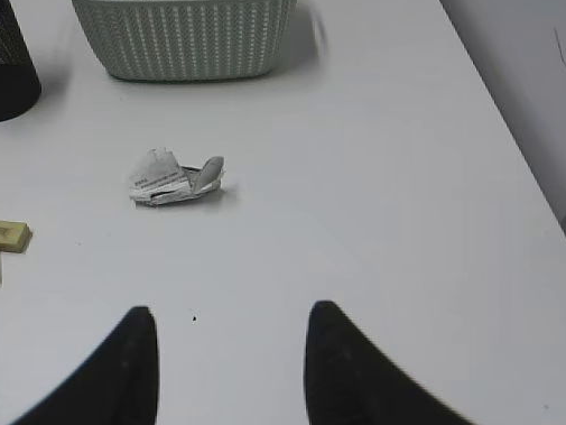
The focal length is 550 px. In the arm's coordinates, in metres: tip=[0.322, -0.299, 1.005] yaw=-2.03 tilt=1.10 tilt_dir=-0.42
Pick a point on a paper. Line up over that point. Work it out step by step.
Paper: at (172, 179)
Where the gripper would land: below the image
Error right in the image ~ -0.055 m
Error up in the image ~ 0.237 m
Image right, in the arm's axes = (cos(yaw), sin(yaw)) = (cos(-2.03), sin(-2.03)) = (-0.443, -0.896)
Image up, in the arm's axes = (-sin(yaw), cos(yaw)) = (0.896, -0.443)
Move = error right * image right + error up * image up = -0.055 * (-0.443, -0.896) + 0.237 * (0.896, -0.443) = (0.237, -0.056) m
Target = tip + move = (0.322, -0.299) + (0.237, -0.056) = (0.559, -0.355) m
Length of the move = sqrt(0.237**2 + (-0.056)**2) = 0.244 m
Lined up already (within 0.02 m)? 0.244 >= 0.02, so no
